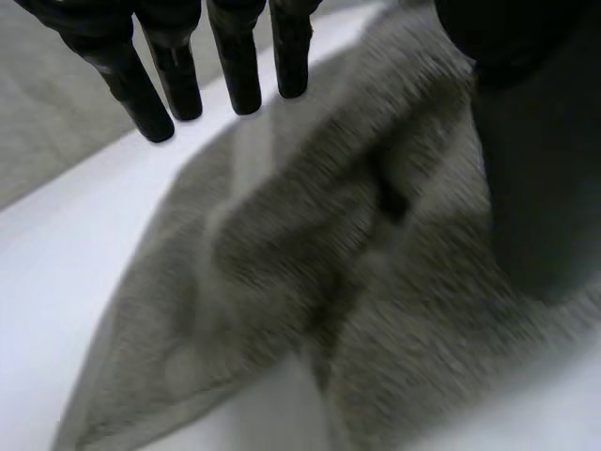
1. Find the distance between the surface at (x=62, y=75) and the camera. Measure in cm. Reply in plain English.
From where the picture was taken, the surface at (x=62, y=75) is about 54.0 cm away.
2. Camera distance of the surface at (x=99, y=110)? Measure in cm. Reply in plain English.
Relative to the camera, the surface at (x=99, y=110) sits at a depth of 58.3 cm.
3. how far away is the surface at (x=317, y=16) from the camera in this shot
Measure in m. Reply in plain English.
The distance between the lens and the surface at (x=317, y=16) is 0.853 m.
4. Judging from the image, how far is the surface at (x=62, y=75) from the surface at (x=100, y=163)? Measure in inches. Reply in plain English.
The surface at (x=100, y=163) lies at a distance from the surface at (x=62, y=75) of about 5.7 in.
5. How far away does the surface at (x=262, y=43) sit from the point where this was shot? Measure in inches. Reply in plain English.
The camera sees the surface at (x=262, y=43) at a depth of 30.2 in.
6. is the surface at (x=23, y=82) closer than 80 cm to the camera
Yes
